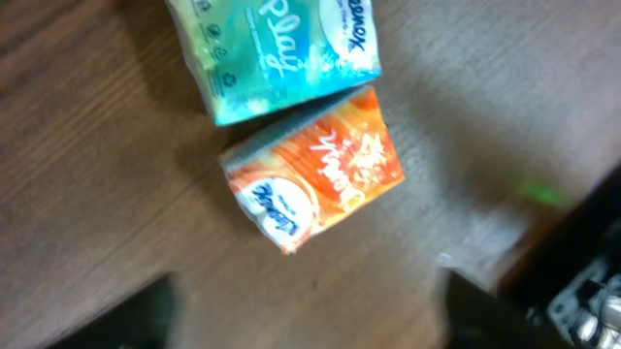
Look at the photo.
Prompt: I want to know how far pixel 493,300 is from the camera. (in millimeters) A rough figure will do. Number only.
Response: 71

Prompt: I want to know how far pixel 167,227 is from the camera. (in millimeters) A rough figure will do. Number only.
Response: 150

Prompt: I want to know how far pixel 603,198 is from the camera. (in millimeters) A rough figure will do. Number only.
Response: 280

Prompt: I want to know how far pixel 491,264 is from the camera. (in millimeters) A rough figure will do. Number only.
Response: 251

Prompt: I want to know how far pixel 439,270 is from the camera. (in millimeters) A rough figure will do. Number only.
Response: 229

